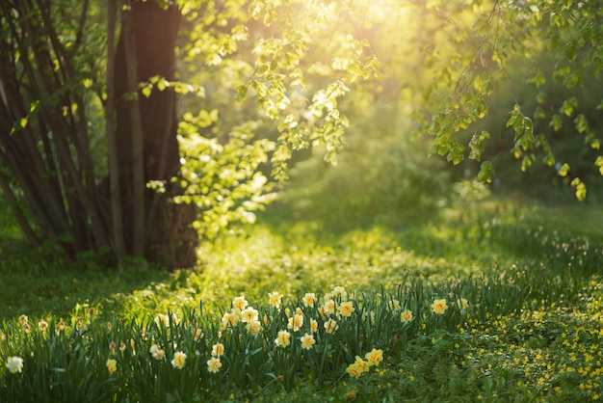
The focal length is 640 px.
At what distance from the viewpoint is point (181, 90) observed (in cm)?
655

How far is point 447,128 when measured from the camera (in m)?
4.43

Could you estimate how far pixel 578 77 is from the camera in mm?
6152

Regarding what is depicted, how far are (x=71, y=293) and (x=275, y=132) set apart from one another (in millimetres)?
16567

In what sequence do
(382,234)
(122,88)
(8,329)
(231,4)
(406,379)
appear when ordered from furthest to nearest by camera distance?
1. (382,234)
2. (231,4)
3. (122,88)
4. (8,329)
5. (406,379)

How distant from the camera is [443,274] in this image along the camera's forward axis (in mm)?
7324

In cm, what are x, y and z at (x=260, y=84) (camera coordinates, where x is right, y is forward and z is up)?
(-32, 507, 93)

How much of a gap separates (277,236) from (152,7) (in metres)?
5.02

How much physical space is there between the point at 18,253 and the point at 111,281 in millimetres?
2100

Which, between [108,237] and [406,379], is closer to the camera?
[406,379]

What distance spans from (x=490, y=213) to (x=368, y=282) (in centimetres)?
574

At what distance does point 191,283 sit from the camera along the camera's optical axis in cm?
696

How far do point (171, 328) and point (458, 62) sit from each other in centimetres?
500

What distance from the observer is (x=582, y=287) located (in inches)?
242

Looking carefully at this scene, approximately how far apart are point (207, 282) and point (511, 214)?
6740mm

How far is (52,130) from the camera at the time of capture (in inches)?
284

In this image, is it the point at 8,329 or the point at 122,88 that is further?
the point at 122,88

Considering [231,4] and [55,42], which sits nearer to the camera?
[55,42]

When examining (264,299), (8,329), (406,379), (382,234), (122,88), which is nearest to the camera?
(406,379)

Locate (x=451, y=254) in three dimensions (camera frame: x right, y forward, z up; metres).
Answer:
(2.02, 8.65, -0.71)

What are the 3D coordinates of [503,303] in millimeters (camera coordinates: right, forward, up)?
(1657, 5258, -834)

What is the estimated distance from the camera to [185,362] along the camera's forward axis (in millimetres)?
3877

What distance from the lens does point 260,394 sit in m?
3.81
